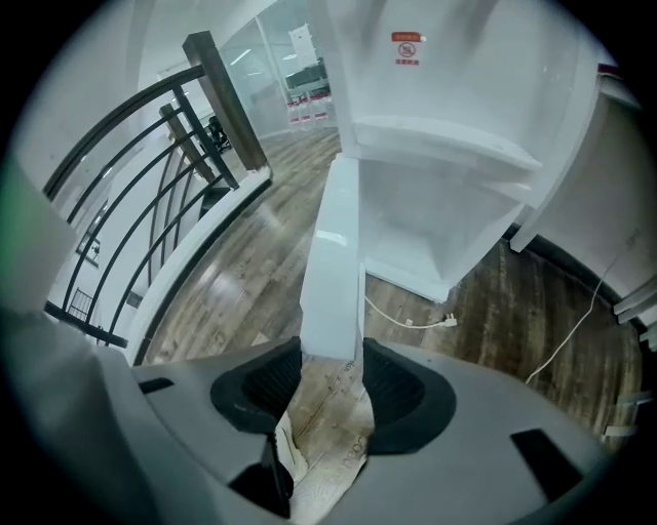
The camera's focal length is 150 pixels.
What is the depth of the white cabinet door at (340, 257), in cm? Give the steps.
Physical size ~ 4.3 cm
Endpoints: (308, 256), (360, 259)
Size in the image = sqrt((360 - 308)**2 + (259 - 256)**2) = 52 px
Distance = focal length * physical size / size in the image = 150 * 4.3 / 52 = 12.4 cm
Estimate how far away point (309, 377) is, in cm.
39.6
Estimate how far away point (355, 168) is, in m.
0.176
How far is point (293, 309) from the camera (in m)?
0.531
